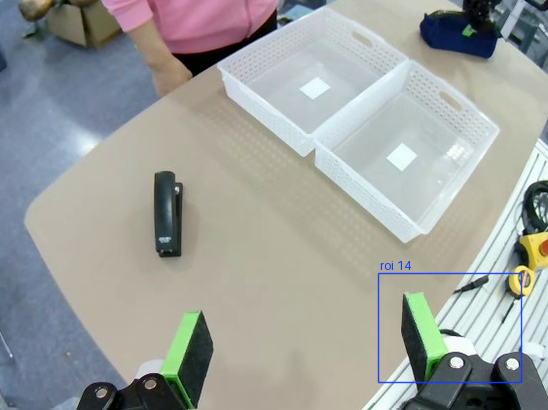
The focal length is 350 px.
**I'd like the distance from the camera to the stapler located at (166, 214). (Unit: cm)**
47.2

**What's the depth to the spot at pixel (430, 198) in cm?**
55.4

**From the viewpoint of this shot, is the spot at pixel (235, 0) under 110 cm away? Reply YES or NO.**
YES

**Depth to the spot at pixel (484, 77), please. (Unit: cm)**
70.8

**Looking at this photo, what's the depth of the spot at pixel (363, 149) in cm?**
58.8

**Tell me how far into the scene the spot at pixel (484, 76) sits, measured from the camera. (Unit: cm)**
70.8

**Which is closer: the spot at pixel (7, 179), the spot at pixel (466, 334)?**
spot at pixel (466, 334)

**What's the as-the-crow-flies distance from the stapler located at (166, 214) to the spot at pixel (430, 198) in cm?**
41.9

